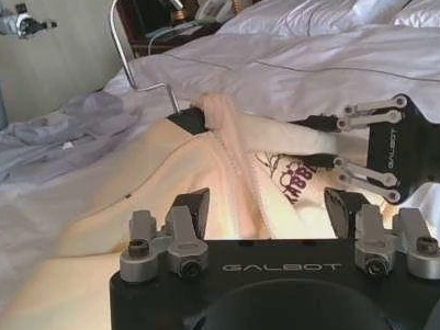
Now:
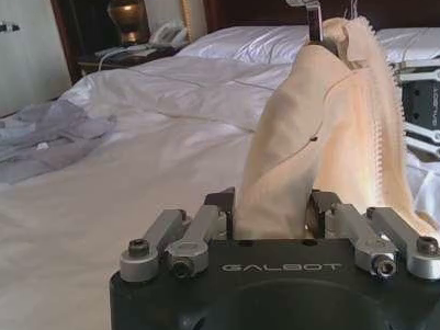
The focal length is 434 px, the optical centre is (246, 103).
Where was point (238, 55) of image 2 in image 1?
[277, 27]
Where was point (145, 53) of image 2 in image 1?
[191, 31]
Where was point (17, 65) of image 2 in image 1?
[84, 50]
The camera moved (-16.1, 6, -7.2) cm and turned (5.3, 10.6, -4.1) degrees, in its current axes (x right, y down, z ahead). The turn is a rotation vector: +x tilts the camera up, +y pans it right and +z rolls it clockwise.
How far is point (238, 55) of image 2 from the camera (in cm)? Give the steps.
Match in image 1: (277, 27)
Lens distortion: small
Corrected for the turn = (277, 27) rotated by (-5.3, -10.6, 4.1) degrees = (200, 67)
Parallax in x = 200 − 238 = -38 px
Pixels from centre = 200 − 246 = -46 px
Depth = (focal length × move right − pixels from centre × move ahead) ÷ parallax = (434 × (-16.1) − (-46) × (-7.2)) ÷ (-38) = (-6987.4 − 331.2) ÷ (-38) = -7318.6 ÷ (-38) = 192.6 cm
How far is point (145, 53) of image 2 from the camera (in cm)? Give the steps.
Match in image 1: (191, 31)
Lens distortion: small
Corrected for the turn = (191, 31) rotated by (-5.3, -10.6, 4.1) degrees = (112, 63)
Parallax in x = 112 − 145 = -33 px
Pixels from centre = 112 − 246 = -134 px
Depth = (focal length × move right − pixels from centre × move ahead) ÷ parallax = (434 × (-16.1) − (-134) × (-7.2)) ÷ (-33) = (-6987.4 − 964.8) ÷ (-33) = -7952.2 ÷ (-33) = 241.0 cm
